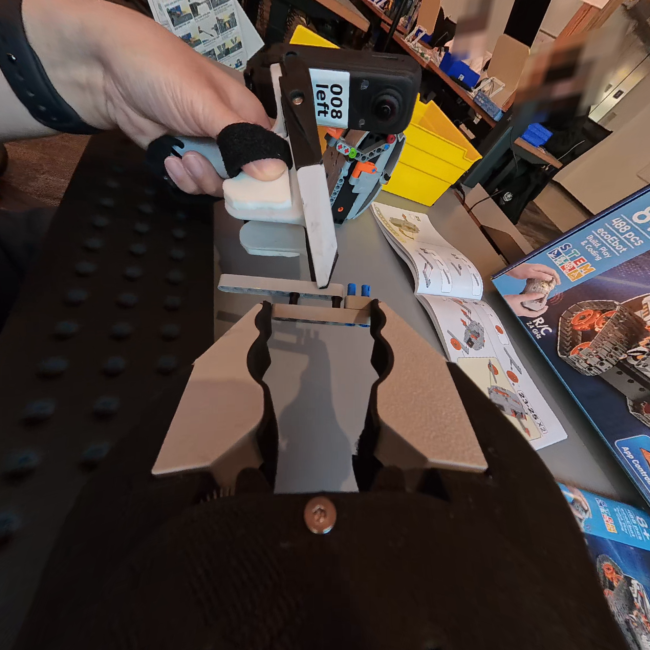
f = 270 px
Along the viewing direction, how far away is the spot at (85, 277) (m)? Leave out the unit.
0.162
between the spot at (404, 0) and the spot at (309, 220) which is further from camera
spot at (404, 0)
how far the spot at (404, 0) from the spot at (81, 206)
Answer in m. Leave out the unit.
3.362
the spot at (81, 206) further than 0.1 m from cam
Yes.
